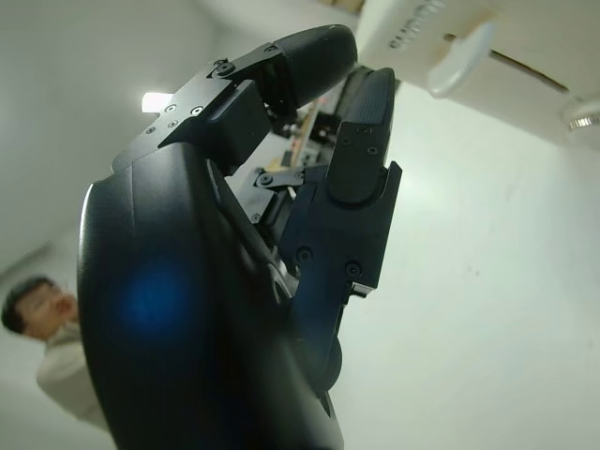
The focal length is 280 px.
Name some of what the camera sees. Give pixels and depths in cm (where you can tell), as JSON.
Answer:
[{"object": "person", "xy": [51, 329]}, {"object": "lever", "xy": [459, 58], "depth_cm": 13.4}]

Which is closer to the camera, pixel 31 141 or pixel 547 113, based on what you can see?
pixel 547 113

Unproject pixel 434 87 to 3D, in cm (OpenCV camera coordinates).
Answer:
(7.6, -6.9, 14.9)

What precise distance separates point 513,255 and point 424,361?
0.142 m

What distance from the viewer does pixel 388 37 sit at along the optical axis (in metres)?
0.154

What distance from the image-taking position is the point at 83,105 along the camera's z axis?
2608 mm

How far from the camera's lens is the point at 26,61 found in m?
2.144

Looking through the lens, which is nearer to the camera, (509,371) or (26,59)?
(509,371)

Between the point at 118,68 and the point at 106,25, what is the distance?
1.184 ft

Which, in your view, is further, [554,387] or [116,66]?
[116,66]

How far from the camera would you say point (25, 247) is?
2802 millimetres

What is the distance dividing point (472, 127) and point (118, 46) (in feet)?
10.890

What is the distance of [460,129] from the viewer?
1.099ft

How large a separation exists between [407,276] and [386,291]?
4.8 cm

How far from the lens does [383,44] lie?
0.523 ft

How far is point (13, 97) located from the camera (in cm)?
218.9

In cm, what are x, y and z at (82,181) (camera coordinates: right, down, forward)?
(-220.7, -37.8, 290.4)

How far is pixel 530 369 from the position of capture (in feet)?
0.638
